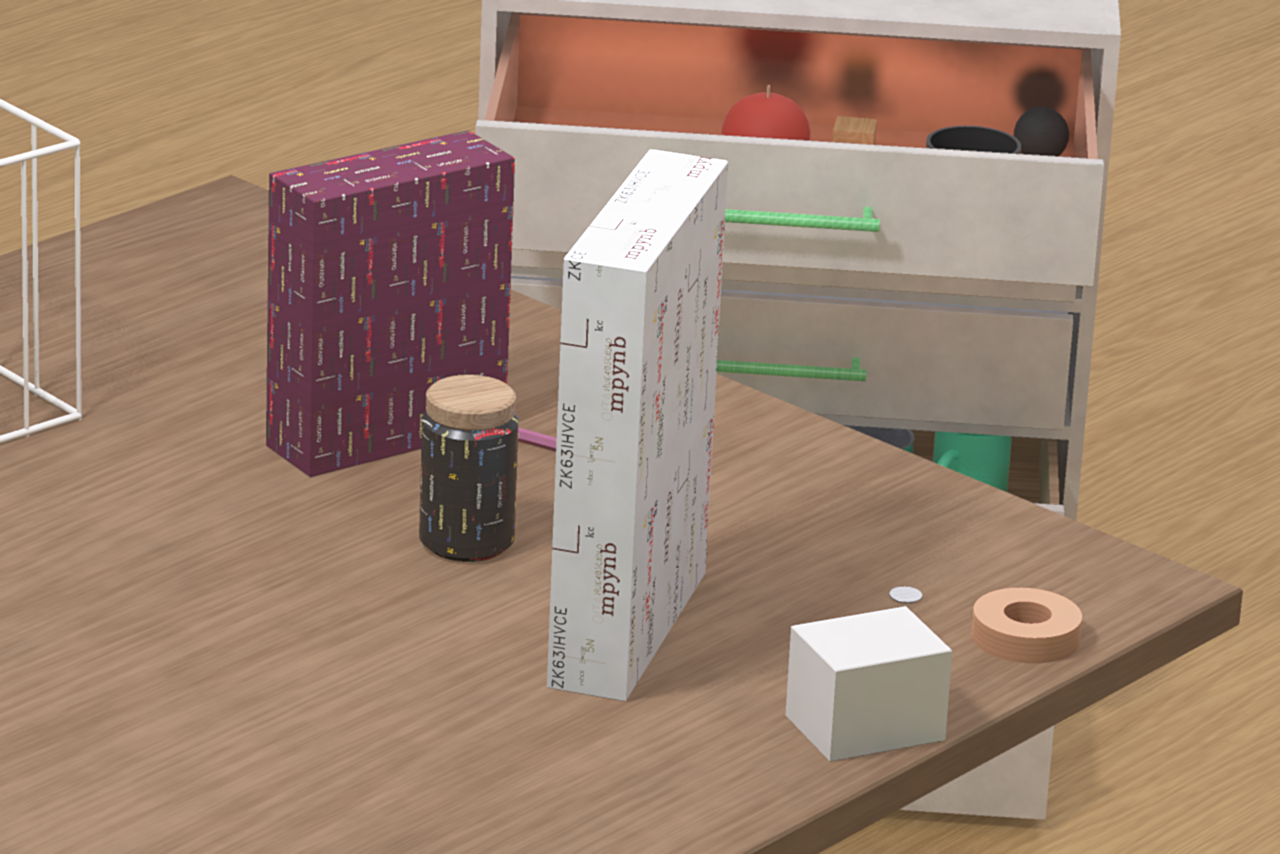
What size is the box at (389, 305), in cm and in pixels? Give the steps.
True size ≈ 21.8 cm
Opposite edges: (388, 456), (392, 146)
Size in the image = √((392 - 388)² + (456 - 146)²) = 310 px
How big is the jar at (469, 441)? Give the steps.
True size ≈ 12.5 cm
Opposite edges: (465, 561), (472, 375)
Size in the image = √((472 - 465)² + (561 - 375)²) = 186 px
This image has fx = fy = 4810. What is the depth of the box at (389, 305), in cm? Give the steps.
Distance = focal length · true size / size in the image = 4810 · 21.8 / 310 = 338.3 cm
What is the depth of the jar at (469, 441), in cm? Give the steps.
Distance = focal length · true size / size in the image = 4810 · 12.5 / 186 = 323.3 cm
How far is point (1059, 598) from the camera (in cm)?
318.0
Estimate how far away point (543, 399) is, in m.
3.473
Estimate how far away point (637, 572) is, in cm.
304.0
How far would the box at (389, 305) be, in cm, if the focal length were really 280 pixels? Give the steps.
Distance = focal length · true size / size in the image = 280 · 21.8 / 310 = 19.7 cm
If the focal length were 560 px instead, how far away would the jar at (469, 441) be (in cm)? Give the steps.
Distance = focal length · true size / size in the image = 560 · 12.5 / 186 = 37.6 cm
